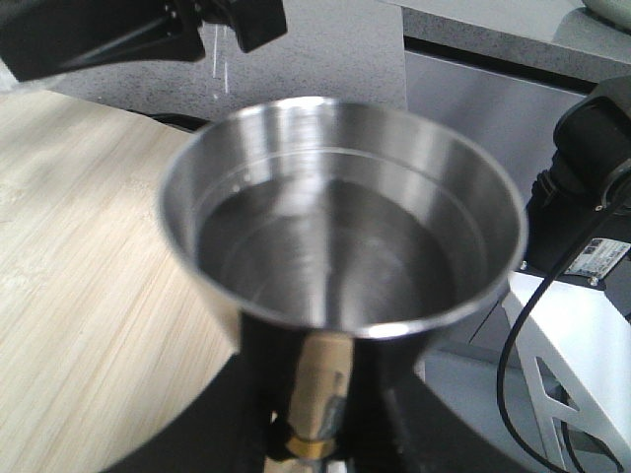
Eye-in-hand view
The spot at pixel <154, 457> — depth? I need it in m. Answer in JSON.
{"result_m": 0.061}

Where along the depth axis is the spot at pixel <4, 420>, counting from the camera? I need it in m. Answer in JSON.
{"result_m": 0.182}

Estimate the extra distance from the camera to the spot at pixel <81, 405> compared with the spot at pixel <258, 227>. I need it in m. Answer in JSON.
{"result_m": 0.072}

